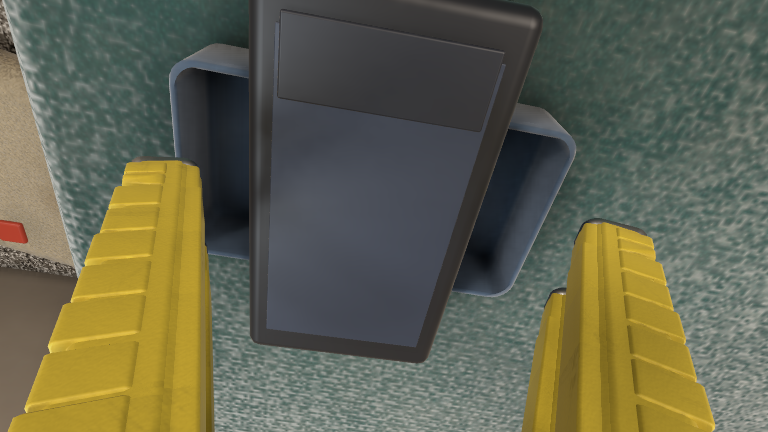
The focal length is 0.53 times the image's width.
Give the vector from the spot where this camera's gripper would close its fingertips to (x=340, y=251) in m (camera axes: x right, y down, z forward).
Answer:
(-0.020, 0.006, 0.032)

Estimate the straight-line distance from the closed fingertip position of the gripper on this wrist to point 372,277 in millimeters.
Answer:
44

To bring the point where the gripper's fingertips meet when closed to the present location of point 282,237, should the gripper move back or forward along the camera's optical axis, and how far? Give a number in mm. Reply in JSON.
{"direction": "forward", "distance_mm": 28}

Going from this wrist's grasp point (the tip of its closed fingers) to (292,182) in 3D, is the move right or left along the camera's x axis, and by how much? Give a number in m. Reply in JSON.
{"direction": "left", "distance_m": 0.036}

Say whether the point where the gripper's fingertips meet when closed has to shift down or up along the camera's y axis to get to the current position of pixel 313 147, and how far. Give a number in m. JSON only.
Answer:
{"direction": "up", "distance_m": 0.034}

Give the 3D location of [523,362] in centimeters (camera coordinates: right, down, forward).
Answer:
(9.7, 10.2, 29.1)

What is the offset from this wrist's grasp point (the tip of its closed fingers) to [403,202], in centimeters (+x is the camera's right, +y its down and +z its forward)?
(0.7, -1.4, 1.9)

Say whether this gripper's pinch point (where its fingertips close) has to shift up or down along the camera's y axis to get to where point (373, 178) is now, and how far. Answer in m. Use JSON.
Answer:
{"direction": "up", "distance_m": 0.023}

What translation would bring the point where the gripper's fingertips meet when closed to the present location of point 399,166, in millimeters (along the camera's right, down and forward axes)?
(5, -28, 10)

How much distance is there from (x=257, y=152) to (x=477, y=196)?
0.282ft

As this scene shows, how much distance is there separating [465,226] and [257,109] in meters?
0.09

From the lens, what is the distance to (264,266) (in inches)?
7.28

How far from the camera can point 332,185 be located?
161 mm

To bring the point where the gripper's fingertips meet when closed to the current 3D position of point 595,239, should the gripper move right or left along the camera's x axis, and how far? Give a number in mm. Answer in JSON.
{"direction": "right", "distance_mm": 62}

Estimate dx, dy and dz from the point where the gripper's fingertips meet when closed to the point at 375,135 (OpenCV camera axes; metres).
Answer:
(-0.004, -0.038, 0.003)

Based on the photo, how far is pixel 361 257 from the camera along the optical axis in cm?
18.0

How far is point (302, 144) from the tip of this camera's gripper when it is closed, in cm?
4.7

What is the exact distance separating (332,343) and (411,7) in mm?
157

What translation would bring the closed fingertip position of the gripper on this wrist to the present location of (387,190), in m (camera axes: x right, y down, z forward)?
(0.000, -0.019, 0.016)

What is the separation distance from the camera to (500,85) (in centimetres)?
14.1
